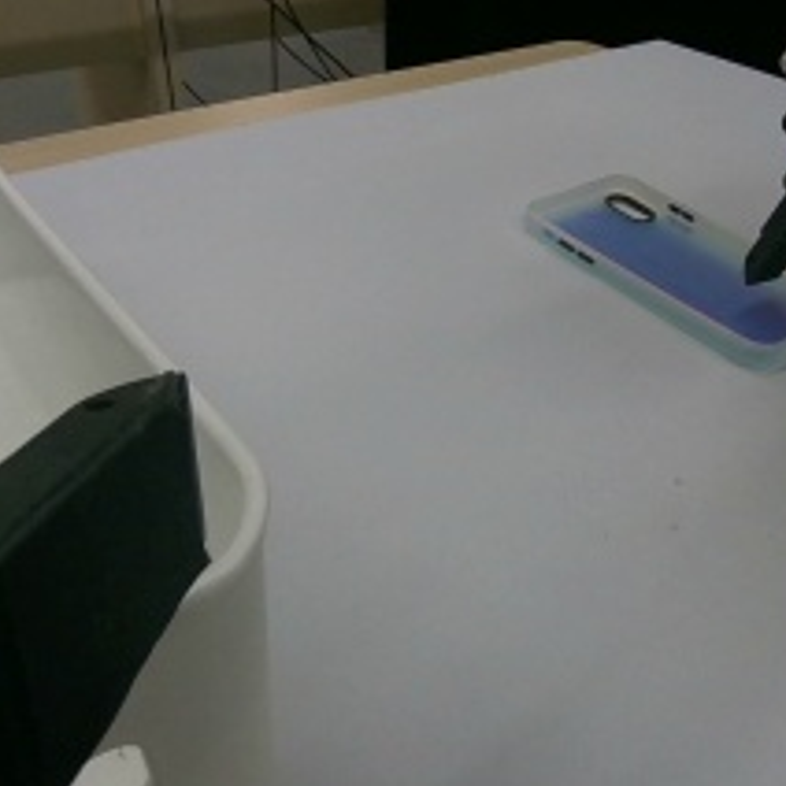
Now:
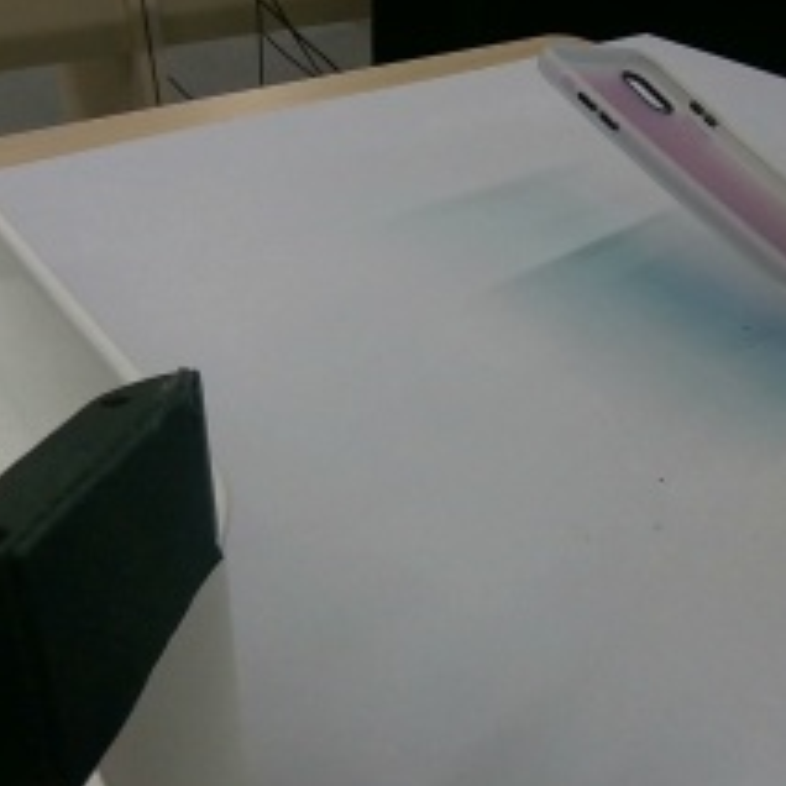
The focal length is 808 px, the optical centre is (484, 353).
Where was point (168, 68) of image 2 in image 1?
[183, 73]
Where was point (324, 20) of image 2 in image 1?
[337, 25]
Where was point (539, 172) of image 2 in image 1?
[554, 176]
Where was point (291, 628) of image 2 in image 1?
[315, 623]
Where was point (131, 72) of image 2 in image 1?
[146, 76]
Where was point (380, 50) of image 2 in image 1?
[393, 55]
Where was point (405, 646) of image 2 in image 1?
[427, 642]
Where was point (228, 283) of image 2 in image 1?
[249, 285]
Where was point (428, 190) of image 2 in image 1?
[445, 194]
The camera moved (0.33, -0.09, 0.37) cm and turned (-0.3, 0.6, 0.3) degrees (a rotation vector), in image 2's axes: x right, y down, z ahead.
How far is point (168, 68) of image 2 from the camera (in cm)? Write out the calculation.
Match in image 1: (183, 73)
Lens distortion: small
Corrected for the turn = (183, 73) rotated by (0.3, -0.6, -0.3) degrees = (171, 69)
Disparity in x = 171 − 168 = 3 px, too small to triangulate
Depth by eye ≈ 166.4 cm
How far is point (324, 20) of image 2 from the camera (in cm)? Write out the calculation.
Match in image 1: (337, 25)
Lens distortion: small
Corrected for the turn = (337, 25) rotated by (0.3, -0.6, -0.3) degrees = (326, 20)
Disparity in x = 326 − 324 = 2 px, too small to triangulate
Depth by eye ≈ 180.2 cm
